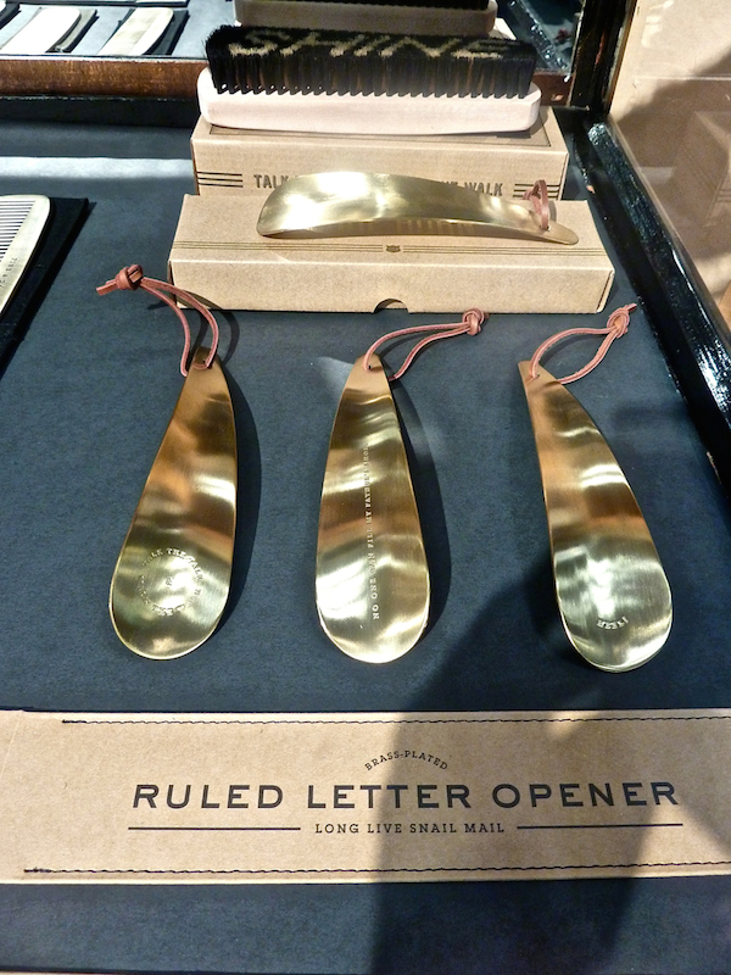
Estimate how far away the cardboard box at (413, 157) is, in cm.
45.5
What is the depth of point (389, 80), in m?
0.408
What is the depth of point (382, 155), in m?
0.429
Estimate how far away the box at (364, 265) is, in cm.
40.7
